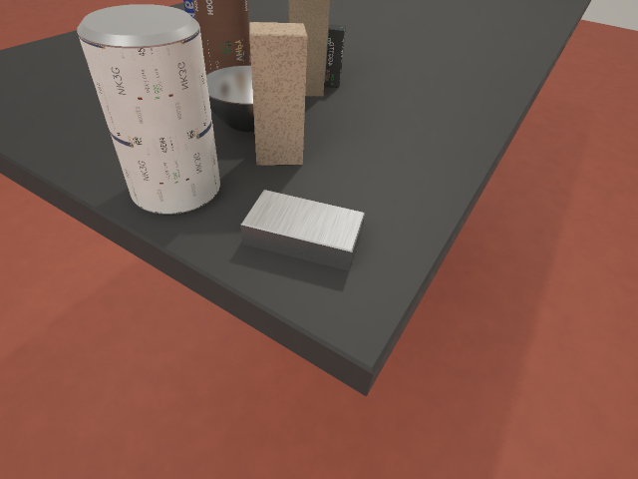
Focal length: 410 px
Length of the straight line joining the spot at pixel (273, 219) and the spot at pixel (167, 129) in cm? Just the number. 8
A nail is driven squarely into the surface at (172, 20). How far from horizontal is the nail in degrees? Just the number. 90
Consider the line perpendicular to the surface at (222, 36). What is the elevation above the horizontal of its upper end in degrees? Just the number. 0
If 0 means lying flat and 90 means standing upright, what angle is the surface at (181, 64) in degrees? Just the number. 90
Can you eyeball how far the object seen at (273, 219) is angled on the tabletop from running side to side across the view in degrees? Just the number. 16
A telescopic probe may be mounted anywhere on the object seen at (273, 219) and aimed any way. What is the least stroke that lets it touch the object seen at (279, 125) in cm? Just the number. 6
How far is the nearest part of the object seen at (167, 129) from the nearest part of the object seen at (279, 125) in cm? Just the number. 4
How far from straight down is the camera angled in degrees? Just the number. 46
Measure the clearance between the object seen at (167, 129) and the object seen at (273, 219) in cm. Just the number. 4
